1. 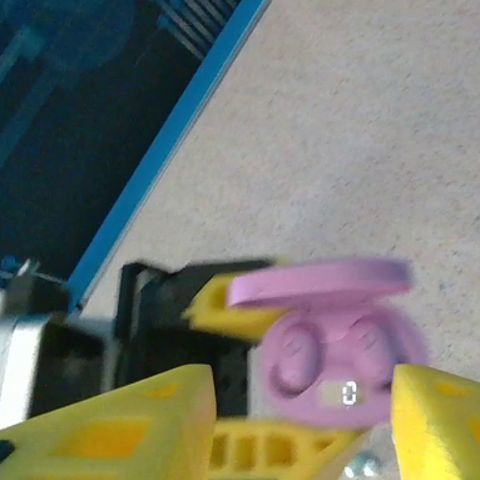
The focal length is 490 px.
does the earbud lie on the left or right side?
right
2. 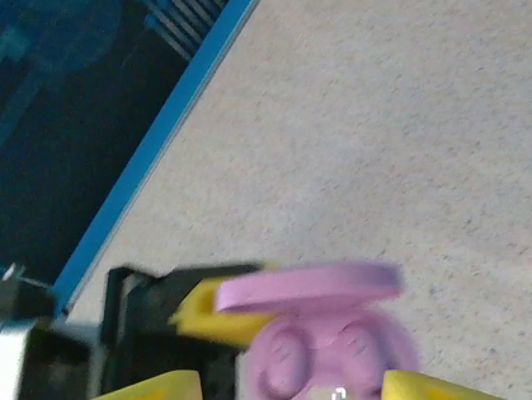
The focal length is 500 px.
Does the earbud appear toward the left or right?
right
